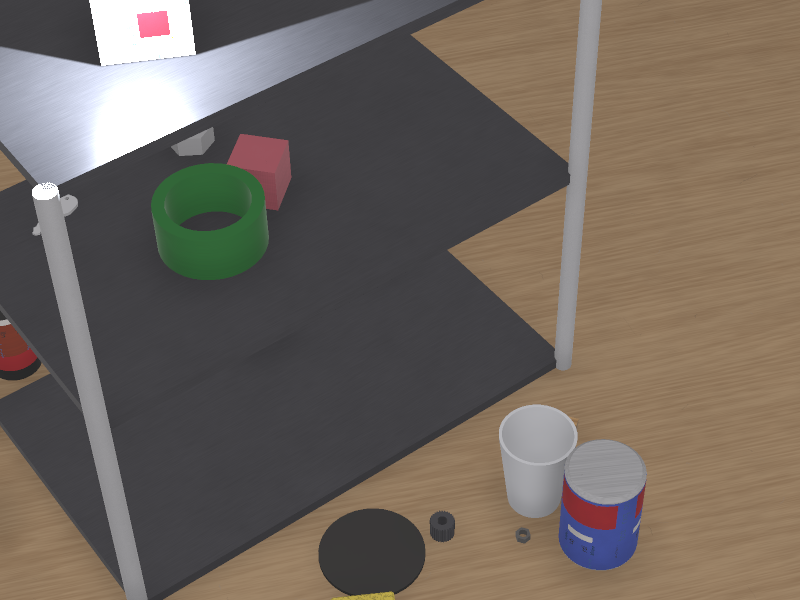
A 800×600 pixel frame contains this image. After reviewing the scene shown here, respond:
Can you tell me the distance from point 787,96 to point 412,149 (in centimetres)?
65.8

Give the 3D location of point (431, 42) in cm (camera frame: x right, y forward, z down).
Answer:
(4.0, 214.1, -32.4)

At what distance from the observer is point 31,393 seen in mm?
1730

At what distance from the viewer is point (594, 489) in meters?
1.511

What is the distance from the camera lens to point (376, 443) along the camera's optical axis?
5.504 ft

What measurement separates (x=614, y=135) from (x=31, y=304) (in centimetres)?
81.7

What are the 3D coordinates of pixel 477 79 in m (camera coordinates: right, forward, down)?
(0.095, 2.088, -0.271)

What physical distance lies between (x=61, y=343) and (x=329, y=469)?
0.338m

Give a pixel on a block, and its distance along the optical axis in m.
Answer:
[265, 164], 1.514 m

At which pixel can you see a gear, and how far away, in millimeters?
(442, 526), 1598 millimeters

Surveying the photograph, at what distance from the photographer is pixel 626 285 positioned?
1.839 metres

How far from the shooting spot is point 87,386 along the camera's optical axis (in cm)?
131.7

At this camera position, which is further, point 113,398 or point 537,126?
point 537,126

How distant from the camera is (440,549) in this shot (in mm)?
1603

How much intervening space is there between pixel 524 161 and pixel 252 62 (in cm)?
38.1

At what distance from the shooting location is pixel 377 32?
1300 mm

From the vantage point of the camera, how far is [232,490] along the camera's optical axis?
1.640 metres

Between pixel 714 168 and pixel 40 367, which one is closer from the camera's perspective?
pixel 40 367

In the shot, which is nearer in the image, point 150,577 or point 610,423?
point 150,577
